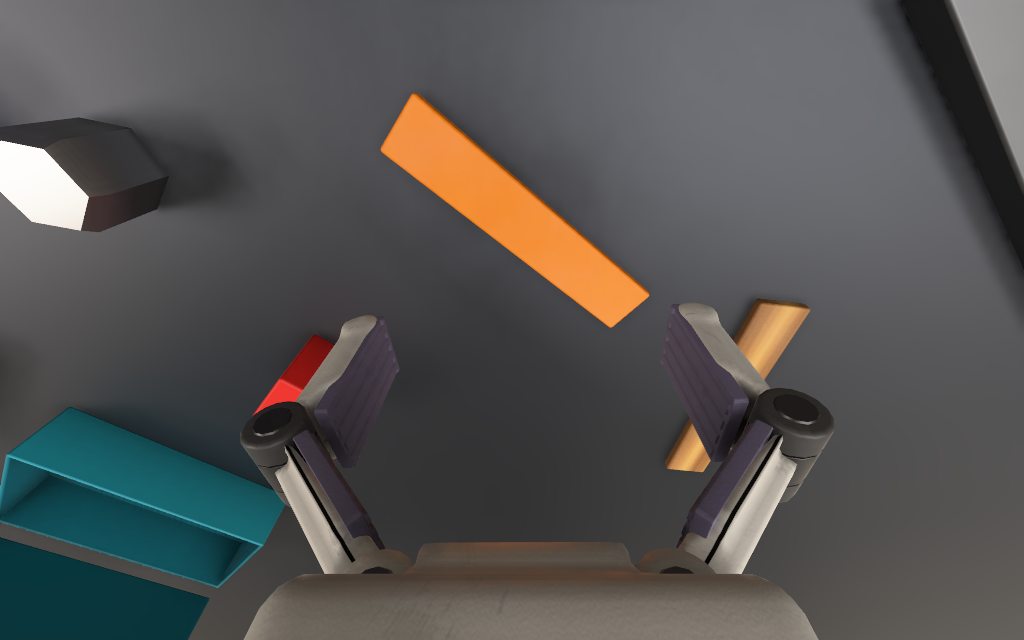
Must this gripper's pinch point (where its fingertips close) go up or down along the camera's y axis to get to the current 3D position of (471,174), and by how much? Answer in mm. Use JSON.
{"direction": "up", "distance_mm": 85}

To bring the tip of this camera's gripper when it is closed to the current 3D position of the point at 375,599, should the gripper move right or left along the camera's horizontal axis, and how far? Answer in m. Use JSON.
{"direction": "left", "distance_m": 0.022}

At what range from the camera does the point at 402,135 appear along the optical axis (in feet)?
0.649

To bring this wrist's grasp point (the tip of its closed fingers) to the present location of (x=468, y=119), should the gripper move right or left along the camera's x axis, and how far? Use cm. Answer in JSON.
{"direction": "left", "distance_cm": 2.8}

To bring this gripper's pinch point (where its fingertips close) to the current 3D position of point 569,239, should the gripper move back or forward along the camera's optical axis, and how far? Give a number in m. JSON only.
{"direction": "forward", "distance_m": 0.091}

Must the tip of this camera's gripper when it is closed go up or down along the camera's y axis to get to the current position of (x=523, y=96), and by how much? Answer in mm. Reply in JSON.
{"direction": "up", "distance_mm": 119}

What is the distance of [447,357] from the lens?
29.1cm

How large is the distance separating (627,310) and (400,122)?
174 millimetres

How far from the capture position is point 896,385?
296 mm

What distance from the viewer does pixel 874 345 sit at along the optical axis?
27.5 centimetres

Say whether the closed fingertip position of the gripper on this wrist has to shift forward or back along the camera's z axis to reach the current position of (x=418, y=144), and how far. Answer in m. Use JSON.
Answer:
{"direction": "forward", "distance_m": 0.064}

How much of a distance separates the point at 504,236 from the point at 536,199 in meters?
0.029

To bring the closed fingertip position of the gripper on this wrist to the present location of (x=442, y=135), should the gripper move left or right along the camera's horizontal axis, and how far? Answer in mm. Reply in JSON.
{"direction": "left", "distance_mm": 41}

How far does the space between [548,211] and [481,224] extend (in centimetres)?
4.0

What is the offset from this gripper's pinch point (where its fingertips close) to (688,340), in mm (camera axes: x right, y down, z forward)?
(47, 0, -23)

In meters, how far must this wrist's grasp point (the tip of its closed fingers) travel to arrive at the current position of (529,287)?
0.123

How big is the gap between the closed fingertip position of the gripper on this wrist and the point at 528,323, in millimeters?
136

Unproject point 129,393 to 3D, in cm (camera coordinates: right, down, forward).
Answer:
(-32.2, 6.2, 32.1)

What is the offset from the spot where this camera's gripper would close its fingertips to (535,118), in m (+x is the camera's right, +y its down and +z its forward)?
(0.007, -0.111, 0.063)

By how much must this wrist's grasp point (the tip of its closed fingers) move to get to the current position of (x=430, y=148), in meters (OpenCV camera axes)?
(-0.048, -0.096, 0.065)
